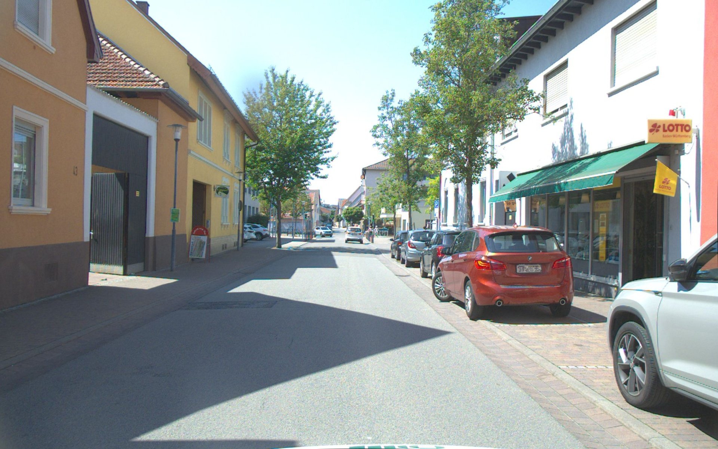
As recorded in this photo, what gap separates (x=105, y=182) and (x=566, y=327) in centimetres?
1392

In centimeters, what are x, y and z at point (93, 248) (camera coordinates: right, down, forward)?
(-806, 78, 1791)

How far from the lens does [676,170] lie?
10749 millimetres

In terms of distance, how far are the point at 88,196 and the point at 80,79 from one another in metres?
2.60

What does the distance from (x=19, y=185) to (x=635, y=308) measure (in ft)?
35.8

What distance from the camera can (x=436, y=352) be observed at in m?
6.99

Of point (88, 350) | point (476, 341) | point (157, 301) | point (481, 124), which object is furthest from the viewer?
point (481, 124)

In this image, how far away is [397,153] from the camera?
27800 millimetres

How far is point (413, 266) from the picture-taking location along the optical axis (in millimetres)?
23886

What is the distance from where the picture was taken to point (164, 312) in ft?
32.0

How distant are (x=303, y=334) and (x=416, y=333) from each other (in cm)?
155

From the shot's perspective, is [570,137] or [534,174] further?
[534,174]

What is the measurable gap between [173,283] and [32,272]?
11.3 ft

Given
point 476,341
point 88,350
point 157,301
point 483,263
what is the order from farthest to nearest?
point 157,301, point 483,263, point 476,341, point 88,350

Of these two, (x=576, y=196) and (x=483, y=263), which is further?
(x=576, y=196)

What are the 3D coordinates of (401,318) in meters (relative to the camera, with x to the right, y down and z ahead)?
(0.59, 1.50, 9.67)

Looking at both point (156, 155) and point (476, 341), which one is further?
point (156, 155)

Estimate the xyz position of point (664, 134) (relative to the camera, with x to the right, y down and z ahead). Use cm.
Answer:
(519, -142, 1046)

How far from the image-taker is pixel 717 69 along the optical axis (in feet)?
32.7

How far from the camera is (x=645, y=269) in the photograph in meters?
5.30

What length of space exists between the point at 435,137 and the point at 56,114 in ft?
27.6

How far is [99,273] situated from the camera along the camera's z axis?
1545 cm

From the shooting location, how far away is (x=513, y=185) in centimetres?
1857
